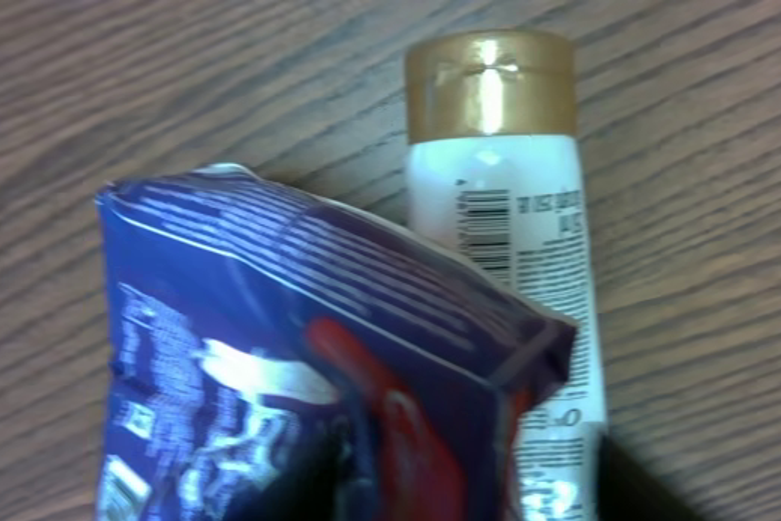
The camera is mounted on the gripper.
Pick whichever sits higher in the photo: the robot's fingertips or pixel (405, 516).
the robot's fingertips

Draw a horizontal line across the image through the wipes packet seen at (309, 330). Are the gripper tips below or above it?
below

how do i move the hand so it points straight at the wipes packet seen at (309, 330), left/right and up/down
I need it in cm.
left 2.7 and up 2.5

